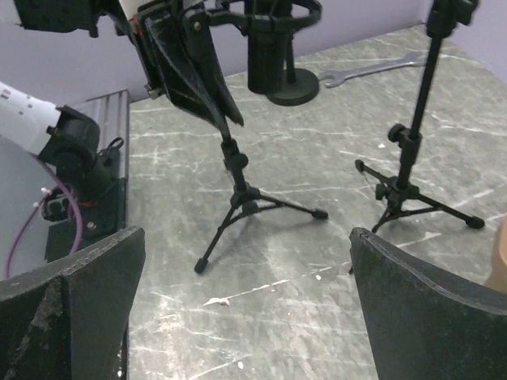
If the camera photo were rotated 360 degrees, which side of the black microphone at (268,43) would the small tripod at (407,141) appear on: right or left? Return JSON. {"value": "right"}
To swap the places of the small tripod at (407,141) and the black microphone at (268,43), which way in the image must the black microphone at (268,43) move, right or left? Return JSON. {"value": "right"}
